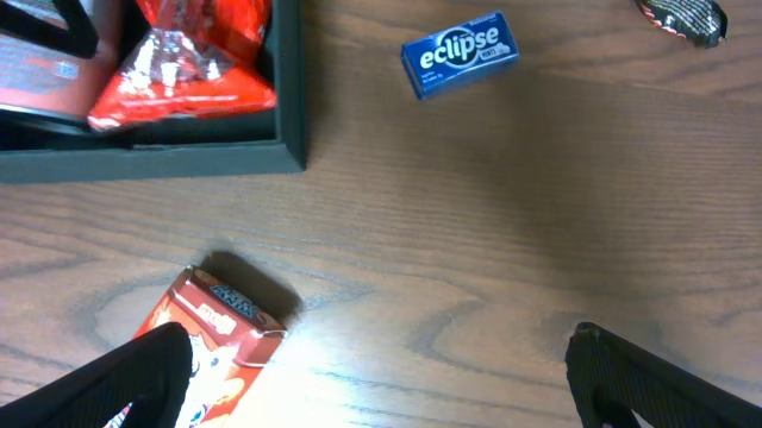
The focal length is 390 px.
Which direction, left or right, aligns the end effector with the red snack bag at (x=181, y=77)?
Left, that's it.
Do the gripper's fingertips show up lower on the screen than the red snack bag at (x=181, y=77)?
Yep.
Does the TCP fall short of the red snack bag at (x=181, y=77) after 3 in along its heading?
yep
